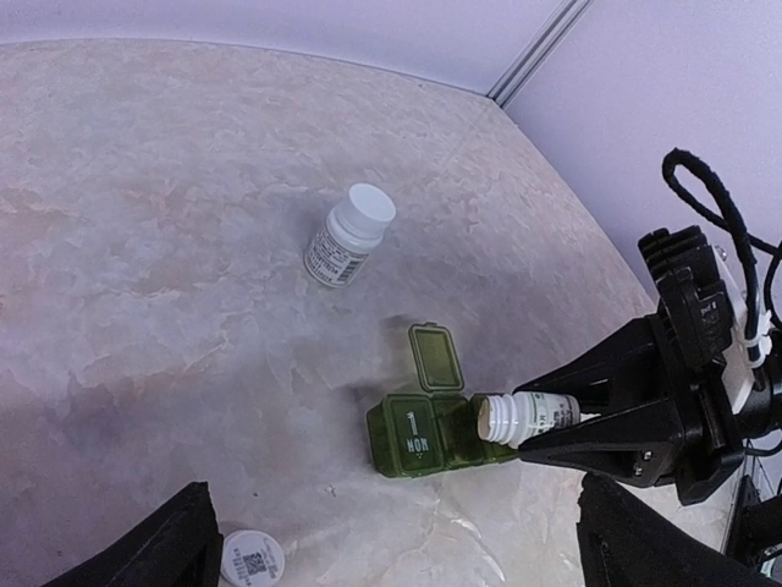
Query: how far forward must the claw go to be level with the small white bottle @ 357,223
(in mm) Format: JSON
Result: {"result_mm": 153}
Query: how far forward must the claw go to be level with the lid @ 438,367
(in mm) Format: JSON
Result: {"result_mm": 131}
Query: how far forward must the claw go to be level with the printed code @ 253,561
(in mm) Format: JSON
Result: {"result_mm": 18}
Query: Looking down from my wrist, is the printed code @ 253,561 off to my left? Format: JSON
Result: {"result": true}
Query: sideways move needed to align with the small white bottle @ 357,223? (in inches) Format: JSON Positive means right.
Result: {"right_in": -0.7}
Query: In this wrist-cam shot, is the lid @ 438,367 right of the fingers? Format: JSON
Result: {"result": true}
